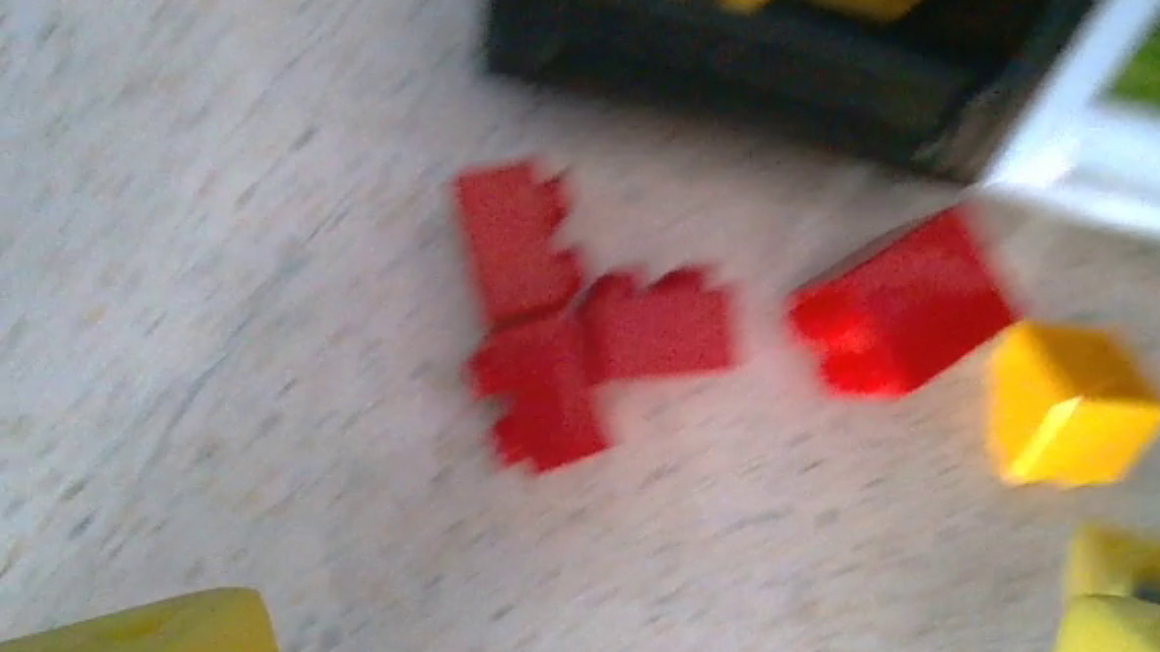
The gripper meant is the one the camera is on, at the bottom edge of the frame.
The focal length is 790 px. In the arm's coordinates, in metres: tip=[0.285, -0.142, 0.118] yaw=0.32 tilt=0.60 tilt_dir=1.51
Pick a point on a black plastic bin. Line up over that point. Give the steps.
Black plastic bin: at (712, 51)
Spot straight below the gripper: (559, 516)
Offset right in the picture ≈ 0.027 m
Offset up in the picture ≈ 0.103 m
Picture right, in the arm's axes = (cos(yaw), sin(yaw)) = (cos(0.32), sin(0.32)) = (0.949, 0.315)
Picture up, in the arm's axes = (-sin(yaw), cos(yaw)) = (-0.315, 0.949)
Move = offset right * picture right + offset up * picture up = 0.027 * (0.949, 0.315) + 0.103 * (-0.315, 0.949) = (-0.007, 0.106) m
Goal = tip + move = (0.285, -0.142) + (-0.007, 0.106) = (0.278, -0.036) m
Length of the move = sqrt((-0.007)^2 + 0.106^2) = 0.106 m
Lined up to begin with (within 0.02 m)? 0.106 >= 0.02, so no
